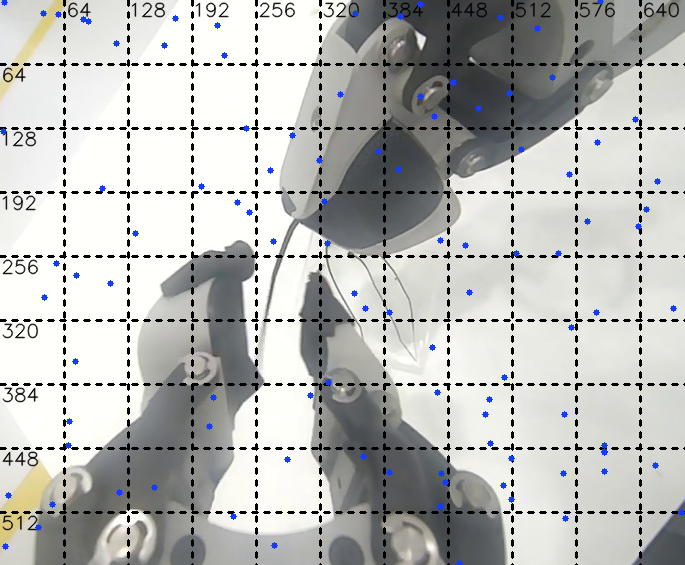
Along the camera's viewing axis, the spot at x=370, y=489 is 71 millimetres out.
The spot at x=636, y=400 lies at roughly 259 millimetres from the camera.
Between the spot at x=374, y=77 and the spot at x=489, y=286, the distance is 227 millimetres.
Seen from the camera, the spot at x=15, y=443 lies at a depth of 1034 millimetres.
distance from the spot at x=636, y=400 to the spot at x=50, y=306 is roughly 513 millimetres
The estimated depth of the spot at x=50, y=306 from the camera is 360 millimetres.
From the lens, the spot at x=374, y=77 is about 87 millimetres away.
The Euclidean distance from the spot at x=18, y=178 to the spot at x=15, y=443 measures 1062 millimetres.
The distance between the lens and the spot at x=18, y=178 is 1331 millimetres.
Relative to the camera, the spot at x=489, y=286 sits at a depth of 288 millimetres.
